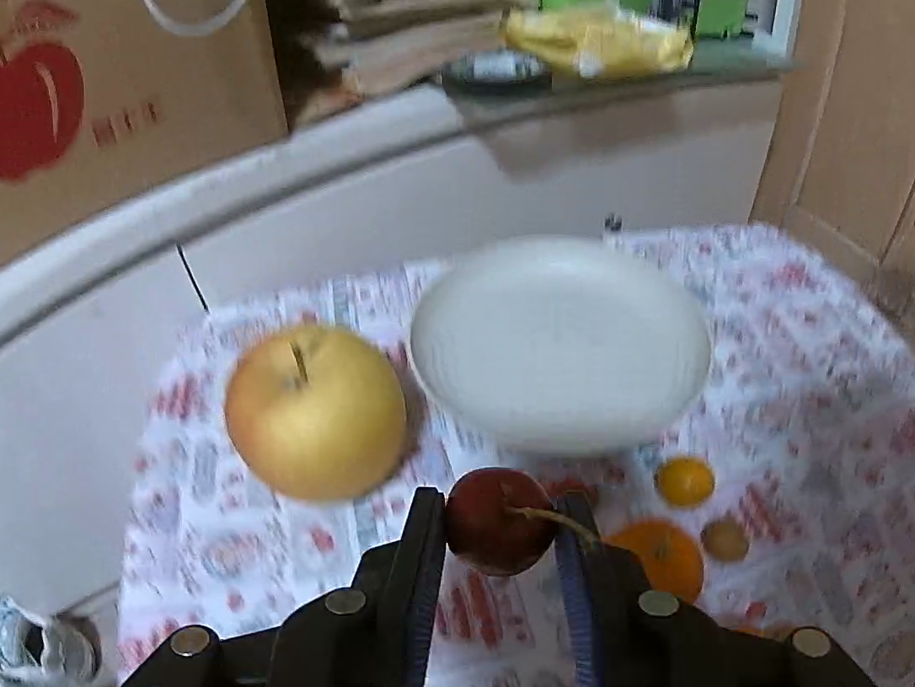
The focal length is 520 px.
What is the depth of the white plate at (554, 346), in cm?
33.3
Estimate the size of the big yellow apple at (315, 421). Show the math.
True size: about 8.6 cm
Edges: (315, 324), (315, 501)
Size in pixels = 501 - 324 = 177 px
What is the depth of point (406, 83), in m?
0.40
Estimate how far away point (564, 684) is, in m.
0.21
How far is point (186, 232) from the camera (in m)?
0.33
